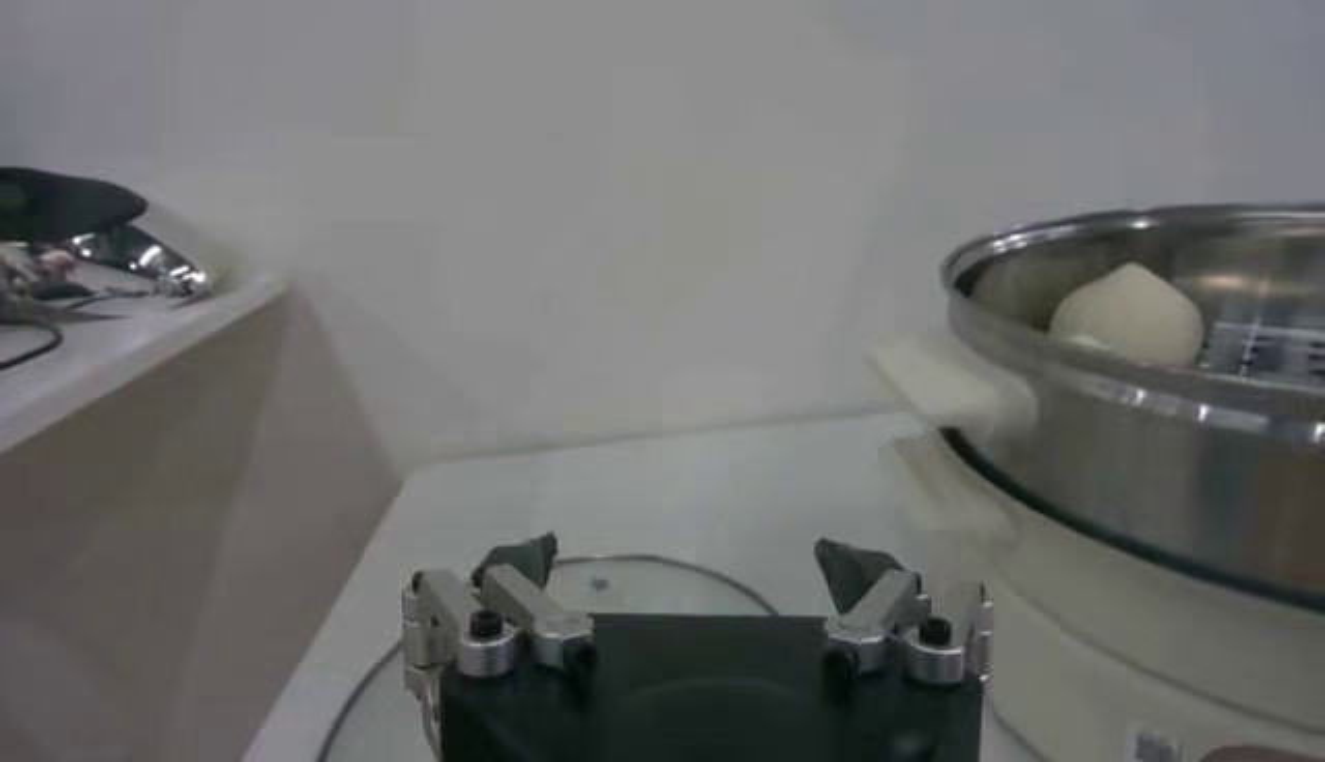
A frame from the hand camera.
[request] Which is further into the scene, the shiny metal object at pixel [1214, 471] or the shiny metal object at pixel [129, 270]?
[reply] shiny metal object at pixel [129, 270]
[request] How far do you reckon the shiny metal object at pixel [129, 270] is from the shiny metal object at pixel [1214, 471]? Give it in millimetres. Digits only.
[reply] 686
